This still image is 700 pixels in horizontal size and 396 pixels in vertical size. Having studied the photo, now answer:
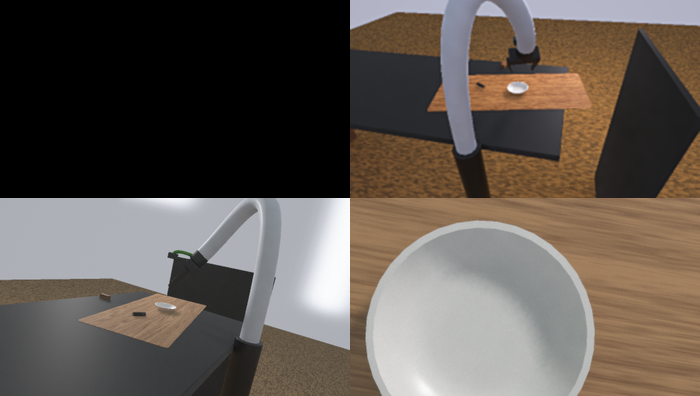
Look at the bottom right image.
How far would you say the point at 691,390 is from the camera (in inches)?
8.44

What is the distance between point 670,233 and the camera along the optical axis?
0.216 meters

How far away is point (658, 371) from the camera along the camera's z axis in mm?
214

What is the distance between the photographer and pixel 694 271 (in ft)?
0.706

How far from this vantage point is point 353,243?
21.6cm

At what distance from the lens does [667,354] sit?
0.215 metres

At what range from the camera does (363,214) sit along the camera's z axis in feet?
0.709

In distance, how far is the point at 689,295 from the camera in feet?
0.706

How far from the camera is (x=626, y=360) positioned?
0.215 metres
